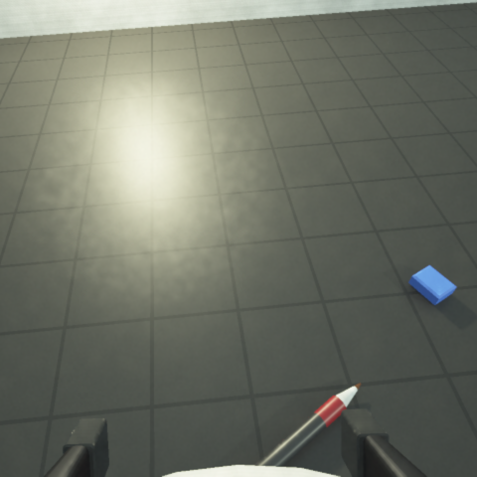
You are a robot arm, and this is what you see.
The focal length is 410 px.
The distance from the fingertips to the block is 8.5 inches.
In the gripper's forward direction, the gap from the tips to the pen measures 3.7 inches.
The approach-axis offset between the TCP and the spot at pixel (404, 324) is 5.8 inches.
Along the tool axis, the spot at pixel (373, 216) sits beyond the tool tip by 8.6 inches.
